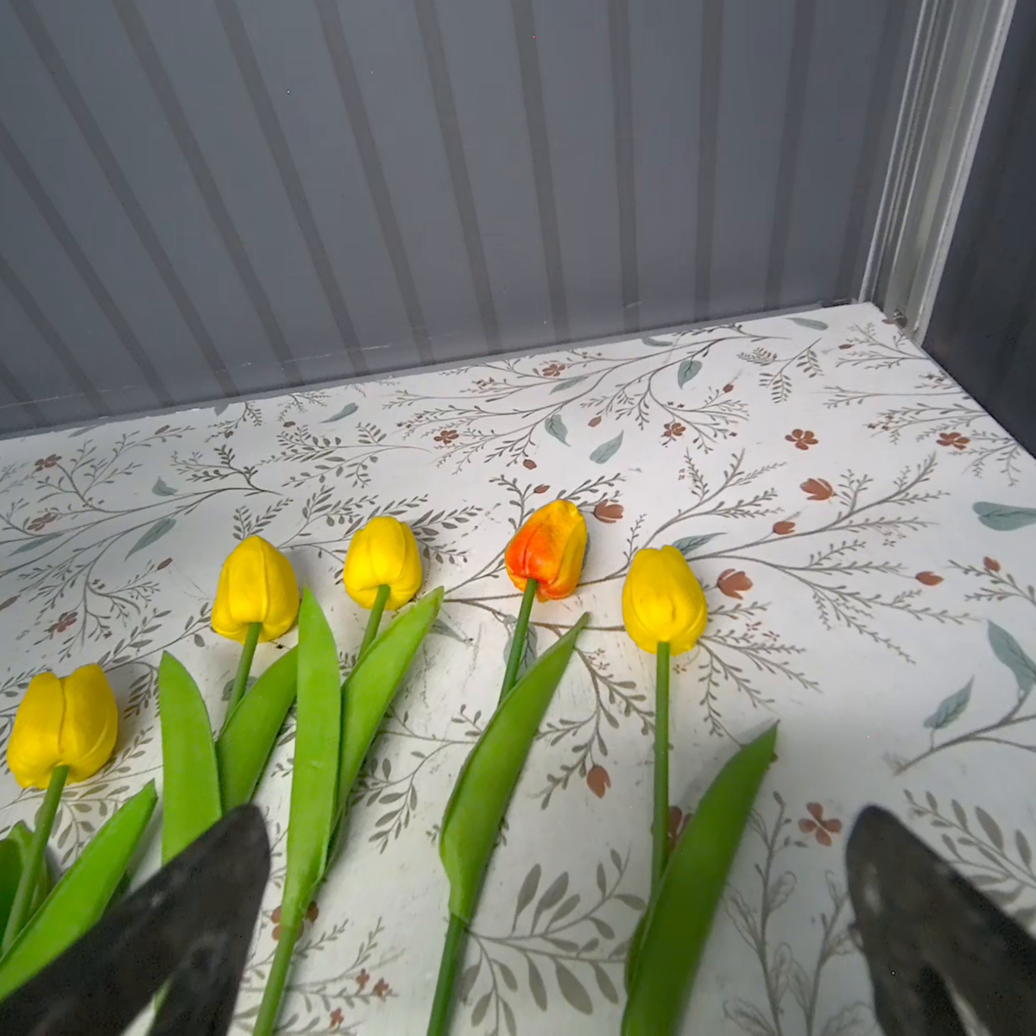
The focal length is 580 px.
Find the true width of the orange-tinged yellow flower at (551, 541). Answer in inches. Answer in JSON. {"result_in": 1.3}
